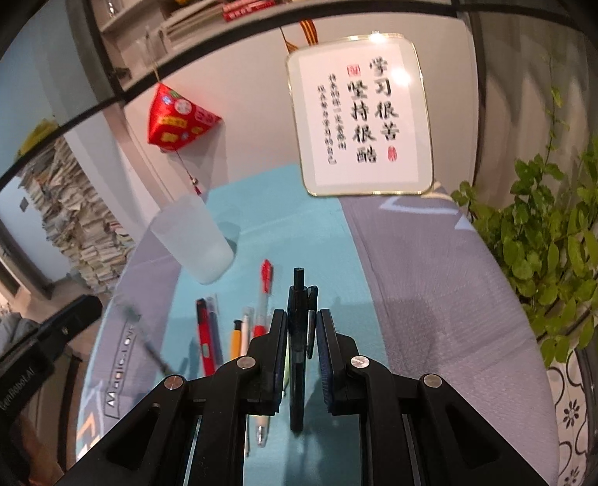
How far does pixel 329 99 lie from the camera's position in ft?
0.97

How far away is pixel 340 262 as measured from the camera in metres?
0.26

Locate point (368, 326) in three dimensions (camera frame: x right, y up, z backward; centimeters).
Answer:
(6.2, -7.4, -20.1)

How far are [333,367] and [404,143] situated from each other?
12.03 inches

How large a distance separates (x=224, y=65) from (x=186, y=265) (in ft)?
1.72

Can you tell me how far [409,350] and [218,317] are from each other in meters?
0.20

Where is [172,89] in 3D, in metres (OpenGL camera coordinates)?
(-0.349, 0.429, -0.492)

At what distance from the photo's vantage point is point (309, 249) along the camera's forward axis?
0.949ft

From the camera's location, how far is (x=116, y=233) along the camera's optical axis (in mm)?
892

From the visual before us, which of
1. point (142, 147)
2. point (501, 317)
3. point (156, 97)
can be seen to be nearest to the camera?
point (501, 317)

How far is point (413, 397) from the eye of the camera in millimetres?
59

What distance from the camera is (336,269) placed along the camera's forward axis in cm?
25.7

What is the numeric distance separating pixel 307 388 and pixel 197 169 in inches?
27.61

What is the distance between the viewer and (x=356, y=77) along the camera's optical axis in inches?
10.64

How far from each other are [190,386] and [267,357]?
30 mm

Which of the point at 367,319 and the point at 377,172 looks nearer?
the point at 367,319

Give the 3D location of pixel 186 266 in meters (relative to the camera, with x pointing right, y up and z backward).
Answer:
(-0.142, -0.029, -0.279)

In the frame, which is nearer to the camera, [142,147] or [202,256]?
[202,256]

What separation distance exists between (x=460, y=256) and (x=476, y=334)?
9.2 centimetres

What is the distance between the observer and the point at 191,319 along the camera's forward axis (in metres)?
0.26

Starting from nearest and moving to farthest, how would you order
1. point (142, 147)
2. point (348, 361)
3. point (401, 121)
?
point (348, 361), point (401, 121), point (142, 147)

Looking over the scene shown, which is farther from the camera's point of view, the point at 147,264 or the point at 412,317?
the point at 147,264

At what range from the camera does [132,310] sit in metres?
0.30
